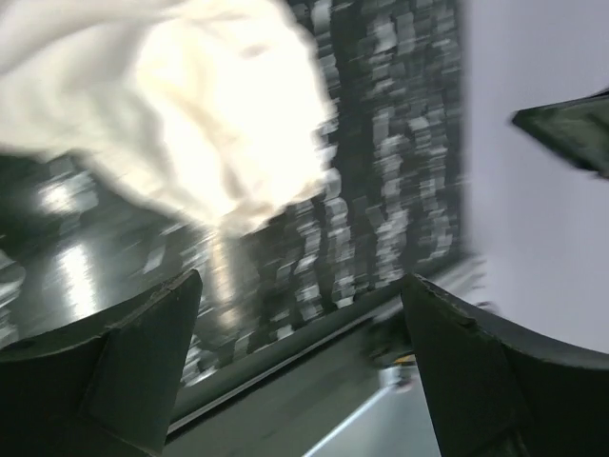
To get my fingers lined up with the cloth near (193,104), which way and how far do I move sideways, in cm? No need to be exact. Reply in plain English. The sideways correction needed to align the end effector with the cloth near (193,104) is 7 cm to the left.
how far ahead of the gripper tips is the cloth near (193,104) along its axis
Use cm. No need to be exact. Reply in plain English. The axial distance from the jaws to the cloth near (193,104) is 14 cm.
